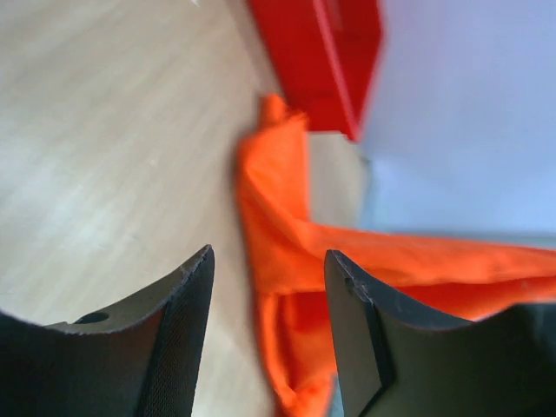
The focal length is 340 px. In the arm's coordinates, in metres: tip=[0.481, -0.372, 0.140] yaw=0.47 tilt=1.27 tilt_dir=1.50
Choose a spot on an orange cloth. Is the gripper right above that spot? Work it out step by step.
Orange cloth: at (470, 280)
Going straight down, the gripper lands at: (111, 248)
Error right in the picture ≈ 0.274 m
Error up in the picture ≈ -0.036 m
Picture right, in the arm's axes = (cos(yaw), sin(yaw)) = (cos(0.47), sin(0.47)) = (0.892, 0.453)
Picture up, in the arm's axes = (-sin(yaw), cos(yaw)) = (-0.453, 0.892)
Move = error right · picture right + error up · picture up = 0.274 · (0.892, 0.453) + (-0.036) · (-0.453, 0.892) = (0.261, 0.092) m
Goal = tip + move = (0.481, -0.372) + (0.261, 0.092) = (0.742, -0.280) m
Length of the move = √(0.261² + 0.092²) = 0.277 m
Lined up (within 0.02 m)? 0.277 ≥ 0.02, so no
